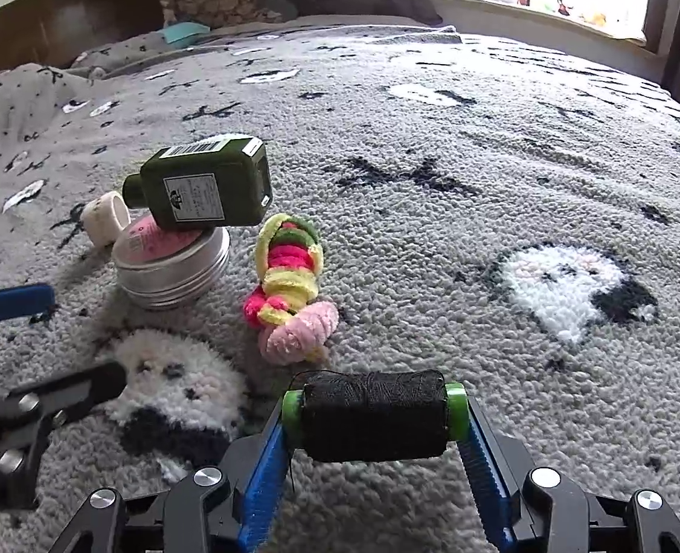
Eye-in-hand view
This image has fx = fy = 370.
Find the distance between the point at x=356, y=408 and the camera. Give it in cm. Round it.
10
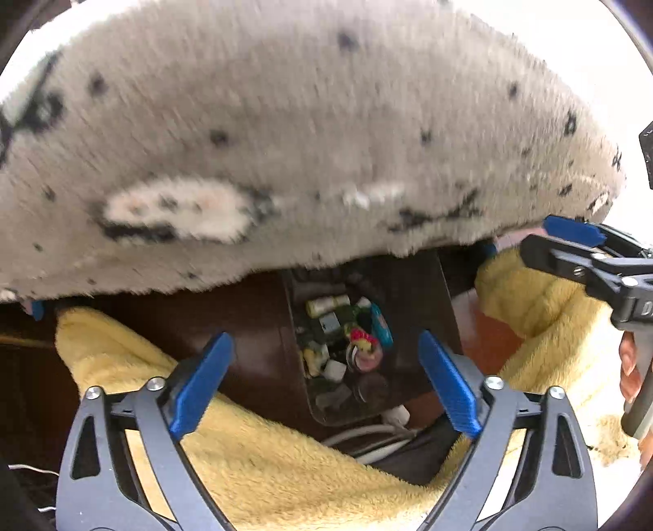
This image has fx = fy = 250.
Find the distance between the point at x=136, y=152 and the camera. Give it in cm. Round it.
8
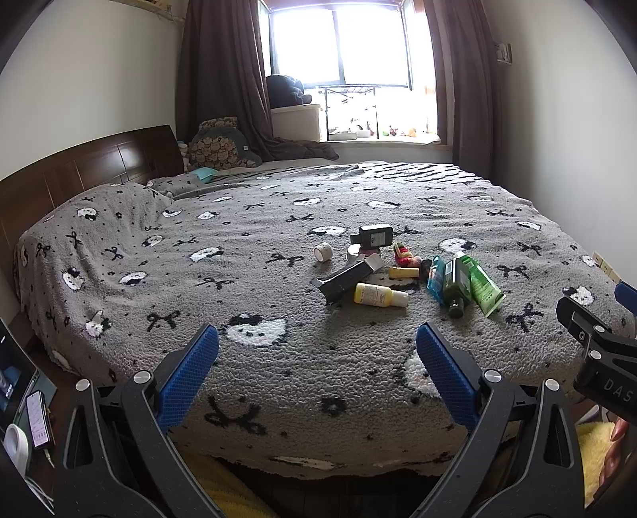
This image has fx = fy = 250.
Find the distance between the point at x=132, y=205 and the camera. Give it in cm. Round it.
73
